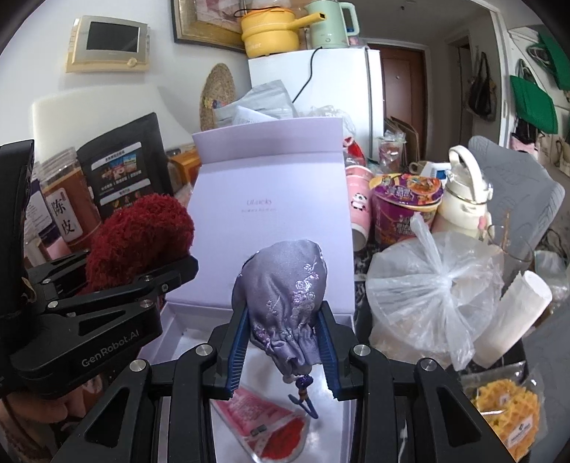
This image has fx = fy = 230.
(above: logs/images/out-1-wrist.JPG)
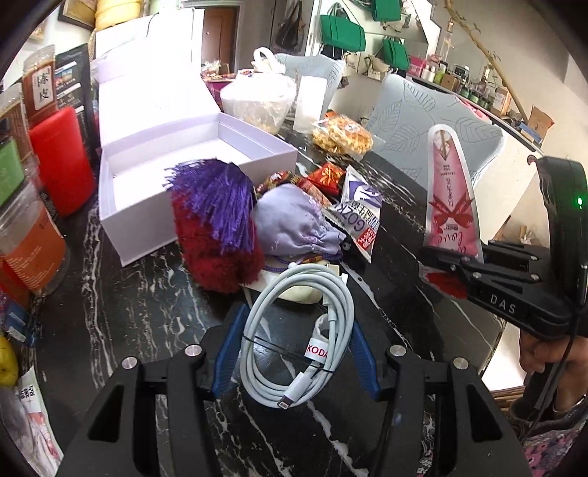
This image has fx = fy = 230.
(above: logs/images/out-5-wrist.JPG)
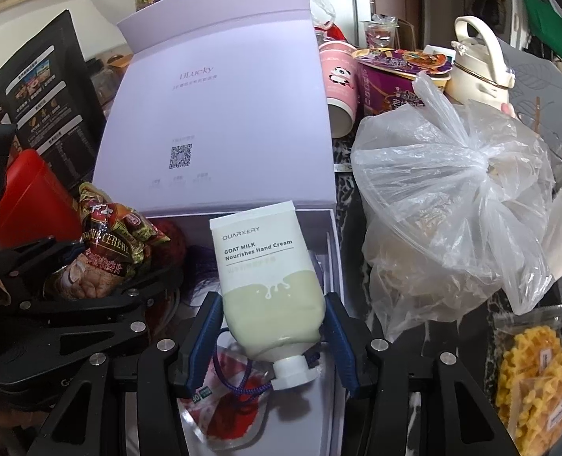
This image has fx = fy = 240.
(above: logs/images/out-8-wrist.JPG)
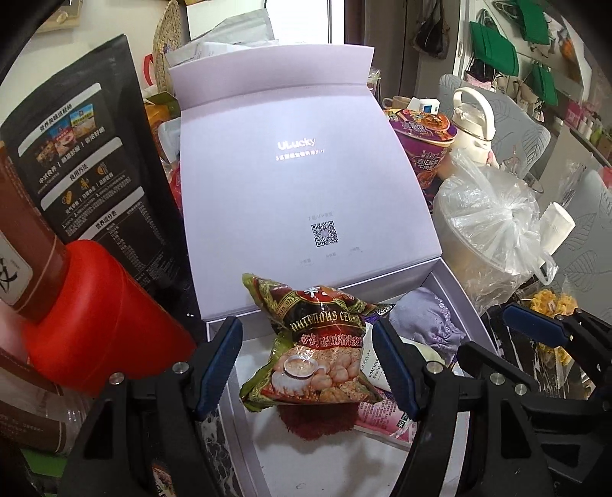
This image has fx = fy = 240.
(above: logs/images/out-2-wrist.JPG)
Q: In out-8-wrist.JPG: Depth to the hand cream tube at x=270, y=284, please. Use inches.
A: Around 4.5 inches.
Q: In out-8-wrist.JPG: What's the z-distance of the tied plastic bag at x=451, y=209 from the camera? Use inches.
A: Around 3.8 inches.
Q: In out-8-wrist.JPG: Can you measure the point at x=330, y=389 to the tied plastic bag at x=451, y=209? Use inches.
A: Around 5.0 inches.
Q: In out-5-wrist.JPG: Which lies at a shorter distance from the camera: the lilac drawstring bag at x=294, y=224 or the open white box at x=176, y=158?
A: The lilac drawstring bag.
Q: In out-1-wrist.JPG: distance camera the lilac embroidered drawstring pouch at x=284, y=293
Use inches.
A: Around 4.3 inches.
